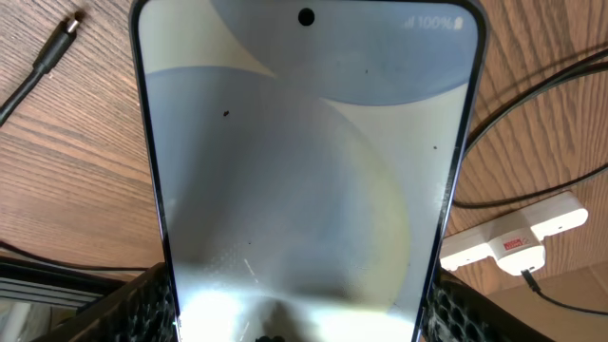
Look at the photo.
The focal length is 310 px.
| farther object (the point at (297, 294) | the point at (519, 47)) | the point at (519, 47) |
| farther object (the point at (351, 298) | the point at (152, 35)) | the point at (351, 298) |
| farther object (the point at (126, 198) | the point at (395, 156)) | the point at (126, 198) |
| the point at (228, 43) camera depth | 65 mm |
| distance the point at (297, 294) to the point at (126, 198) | 217 mm |
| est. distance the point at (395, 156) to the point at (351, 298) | 42 mm |
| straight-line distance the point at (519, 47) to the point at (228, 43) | 199 mm |
